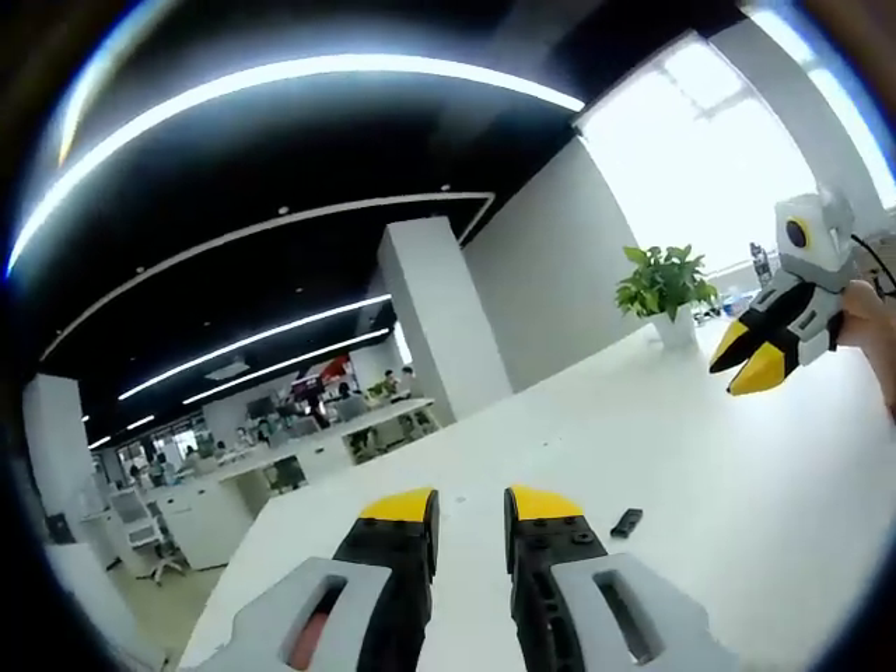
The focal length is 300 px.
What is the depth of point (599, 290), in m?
2.599
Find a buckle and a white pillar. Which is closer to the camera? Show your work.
Buckle: at (626, 522), depth ≈ 23.1 cm
White pillar: at (441, 315), depth ≈ 344.1 cm
Comparison: 23.1 < 344.1
Closer to the camera: buckle
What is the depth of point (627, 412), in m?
0.529
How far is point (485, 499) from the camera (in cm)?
42.6
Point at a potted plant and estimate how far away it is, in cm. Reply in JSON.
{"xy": [661, 287], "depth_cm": 77.7}
